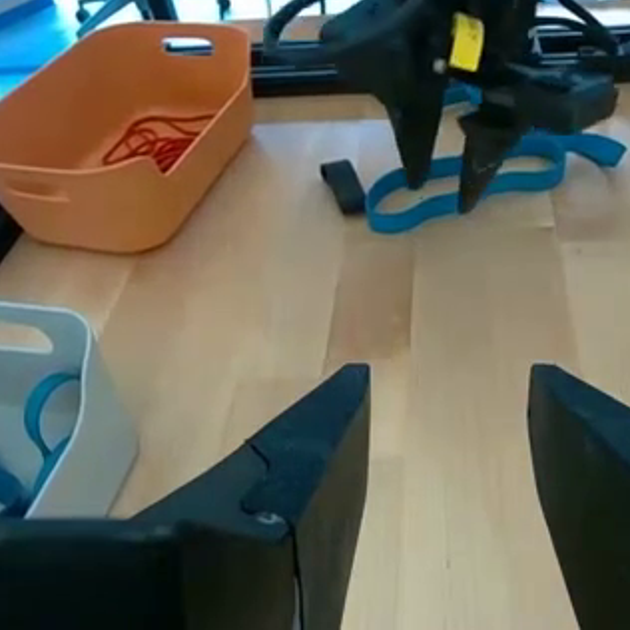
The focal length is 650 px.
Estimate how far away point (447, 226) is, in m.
0.429
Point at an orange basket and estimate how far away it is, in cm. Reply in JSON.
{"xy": [86, 200], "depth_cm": 39.3}
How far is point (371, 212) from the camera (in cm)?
43.0
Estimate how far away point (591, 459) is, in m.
0.079
